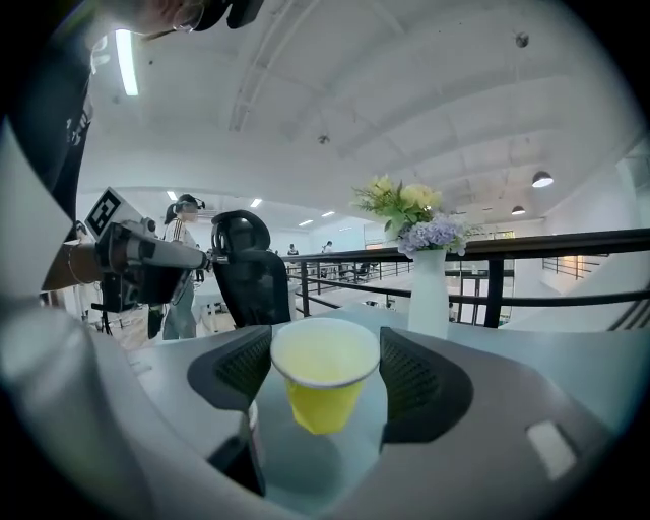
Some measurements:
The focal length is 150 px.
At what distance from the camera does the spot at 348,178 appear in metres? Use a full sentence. Looking through the camera, the spot at 348,178 is about 3.82 m away.
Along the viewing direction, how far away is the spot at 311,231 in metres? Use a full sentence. By my estimate, the spot at 311,231 is 5.12 m from the camera.
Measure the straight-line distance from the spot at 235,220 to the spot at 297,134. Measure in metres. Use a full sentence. The actual distance between the spot at 235,220 and the spot at 297,134 is close to 3.22 m.
